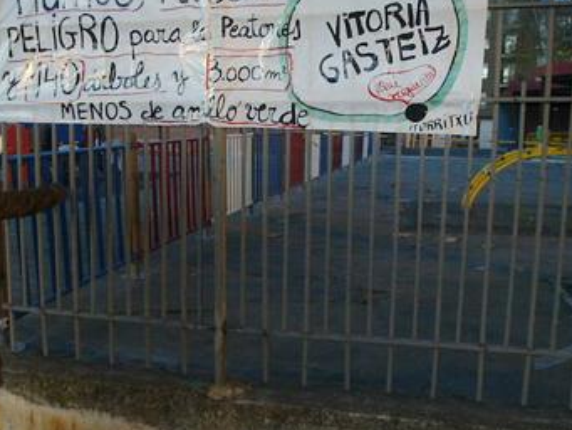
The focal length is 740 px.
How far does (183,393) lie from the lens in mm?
3425

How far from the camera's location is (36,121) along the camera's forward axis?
358 centimetres

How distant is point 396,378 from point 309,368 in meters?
0.48

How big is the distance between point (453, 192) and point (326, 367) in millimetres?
10255

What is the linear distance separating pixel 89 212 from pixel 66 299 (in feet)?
5.16

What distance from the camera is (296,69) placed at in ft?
10.7

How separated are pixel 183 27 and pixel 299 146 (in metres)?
7.66

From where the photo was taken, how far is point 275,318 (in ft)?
16.7

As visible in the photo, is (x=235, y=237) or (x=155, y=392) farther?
(x=235, y=237)

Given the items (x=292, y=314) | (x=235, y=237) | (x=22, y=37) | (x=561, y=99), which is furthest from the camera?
(x=235, y=237)

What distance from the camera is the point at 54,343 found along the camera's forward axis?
4267 millimetres

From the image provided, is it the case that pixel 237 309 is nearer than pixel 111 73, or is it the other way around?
pixel 111 73

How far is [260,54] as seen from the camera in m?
3.28

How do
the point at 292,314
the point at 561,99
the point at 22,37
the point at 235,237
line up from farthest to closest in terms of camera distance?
the point at 235,237 → the point at 292,314 → the point at 22,37 → the point at 561,99

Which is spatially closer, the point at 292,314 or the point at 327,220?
the point at 327,220

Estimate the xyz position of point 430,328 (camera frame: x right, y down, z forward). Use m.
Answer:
(0.95, 0.75, 4.96)

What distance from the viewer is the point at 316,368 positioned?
13.4 ft

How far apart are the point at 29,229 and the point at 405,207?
5963mm

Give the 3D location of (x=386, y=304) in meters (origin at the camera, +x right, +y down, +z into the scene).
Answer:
(0.75, 0.68, 5.64)

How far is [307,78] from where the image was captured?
3247 mm

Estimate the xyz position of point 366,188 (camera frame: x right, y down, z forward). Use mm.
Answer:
(1512, -488, 14173)

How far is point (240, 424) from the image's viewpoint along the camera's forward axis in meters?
3.36

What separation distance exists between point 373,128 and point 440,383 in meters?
1.49
